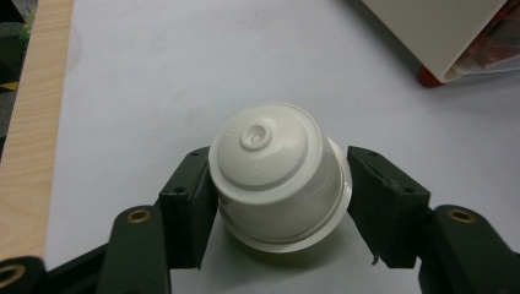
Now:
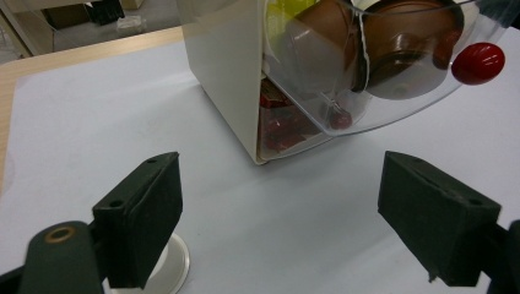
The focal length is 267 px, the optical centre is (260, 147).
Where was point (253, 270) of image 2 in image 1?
hidden
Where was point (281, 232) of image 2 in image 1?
[478, 189]
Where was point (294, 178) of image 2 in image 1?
[483, 114]
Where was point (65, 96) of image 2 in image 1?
out of view
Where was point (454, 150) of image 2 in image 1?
out of view
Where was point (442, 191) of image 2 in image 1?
on the gripper
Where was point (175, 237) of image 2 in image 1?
[313, 167]
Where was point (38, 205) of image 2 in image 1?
[112, 92]
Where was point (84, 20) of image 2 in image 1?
out of view
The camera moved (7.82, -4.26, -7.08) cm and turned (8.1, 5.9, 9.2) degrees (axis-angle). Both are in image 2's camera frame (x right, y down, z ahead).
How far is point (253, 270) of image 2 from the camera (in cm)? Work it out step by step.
Match in image 1: hidden, so can't triangulate
Depth ≈ 18.6 cm
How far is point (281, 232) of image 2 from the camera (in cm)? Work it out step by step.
Match in image 1: (478, 189)
Lens distortion: small
With the camera's turn undone = (478, 189) rotated by (-8.1, -5.9, -9.2) degrees = (446, 192)
Parallax in x = 446 - 281 = 165 px
Pixels from centre = 446 - 260 = 186 px
Depth = (focal length * move right - pixels from centre * move ahead) / parallax = (267 * 7.82 - 186 * (-7.08)) / 165 = (2087.94 - (-1316.88)) / 165 = 3404.82 / 165 = 20.6 cm
